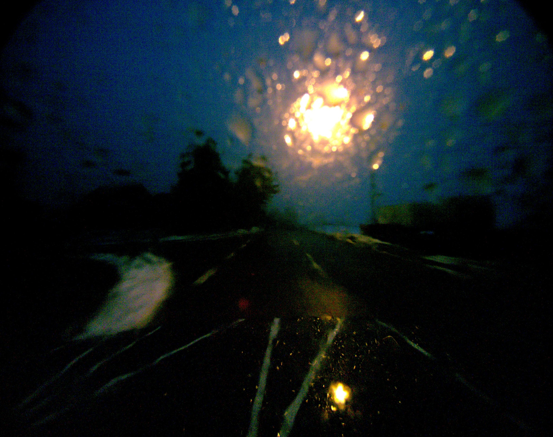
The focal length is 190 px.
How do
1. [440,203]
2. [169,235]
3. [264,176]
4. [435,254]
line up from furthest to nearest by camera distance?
[264,176], [169,235], [440,203], [435,254]

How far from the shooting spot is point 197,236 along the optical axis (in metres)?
21.2

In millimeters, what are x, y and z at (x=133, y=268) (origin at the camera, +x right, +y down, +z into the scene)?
(-5114, 1693, 6866)

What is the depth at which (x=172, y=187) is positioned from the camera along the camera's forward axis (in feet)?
85.4

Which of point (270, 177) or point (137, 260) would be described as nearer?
point (137, 260)

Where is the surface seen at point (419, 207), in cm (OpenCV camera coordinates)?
(1037, -98, 1419)

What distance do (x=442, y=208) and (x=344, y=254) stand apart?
34.3ft

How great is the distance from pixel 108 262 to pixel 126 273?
8.78ft

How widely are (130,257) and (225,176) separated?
19.4 m

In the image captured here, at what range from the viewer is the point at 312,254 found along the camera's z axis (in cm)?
854

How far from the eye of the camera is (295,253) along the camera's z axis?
9.02 meters

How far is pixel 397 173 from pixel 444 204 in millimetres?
16228

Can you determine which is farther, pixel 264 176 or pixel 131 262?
pixel 264 176

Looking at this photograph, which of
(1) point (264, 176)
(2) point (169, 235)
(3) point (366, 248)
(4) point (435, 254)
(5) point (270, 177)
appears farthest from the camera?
(5) point (270, 177)

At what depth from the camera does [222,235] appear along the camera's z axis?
71.4 feet

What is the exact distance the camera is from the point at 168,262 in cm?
823

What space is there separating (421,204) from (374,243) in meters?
6.17

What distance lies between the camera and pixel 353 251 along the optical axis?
30.1 ft

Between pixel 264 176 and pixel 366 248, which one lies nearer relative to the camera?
pixel 366 248

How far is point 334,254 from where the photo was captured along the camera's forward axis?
27.8ft

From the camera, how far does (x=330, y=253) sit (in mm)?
8655

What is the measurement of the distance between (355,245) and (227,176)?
21.1 m

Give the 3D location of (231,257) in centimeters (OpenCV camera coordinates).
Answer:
(-204, 162, 857)
